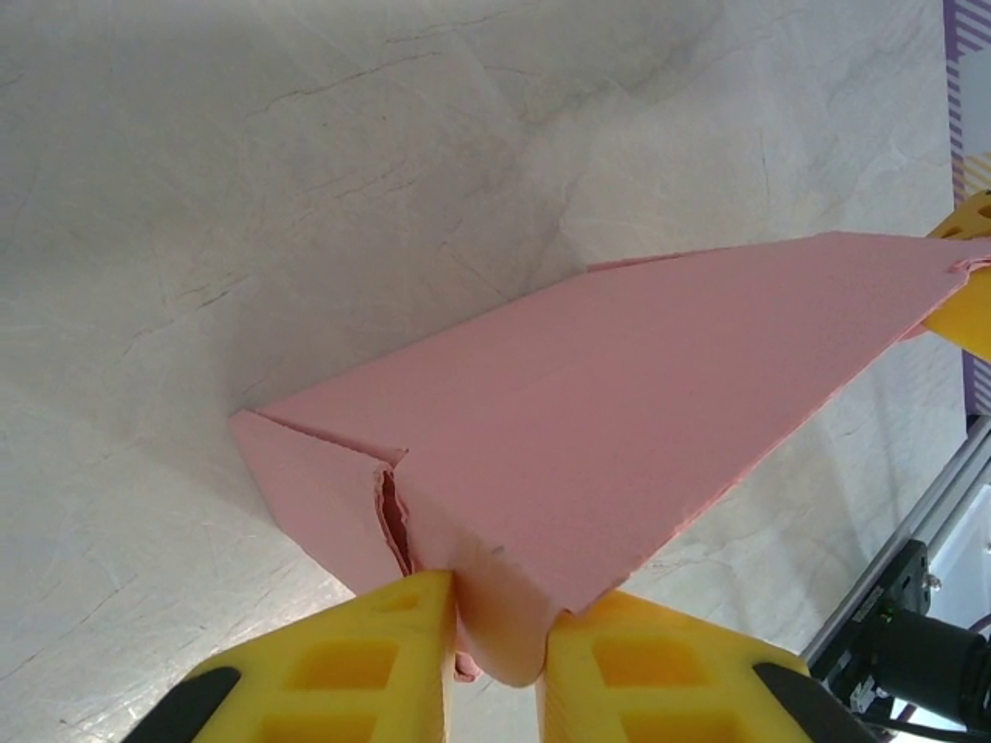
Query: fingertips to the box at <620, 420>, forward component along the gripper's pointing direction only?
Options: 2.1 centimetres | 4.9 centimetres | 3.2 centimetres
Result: 2.1 centimetres
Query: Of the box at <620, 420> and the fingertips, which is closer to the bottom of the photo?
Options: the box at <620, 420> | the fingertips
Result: the fingertips
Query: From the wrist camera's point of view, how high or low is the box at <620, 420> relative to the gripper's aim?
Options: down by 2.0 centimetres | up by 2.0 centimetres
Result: up by 2.0 centimetres
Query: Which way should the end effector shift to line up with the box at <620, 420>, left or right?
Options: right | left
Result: right
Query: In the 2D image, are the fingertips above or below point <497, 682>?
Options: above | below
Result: above
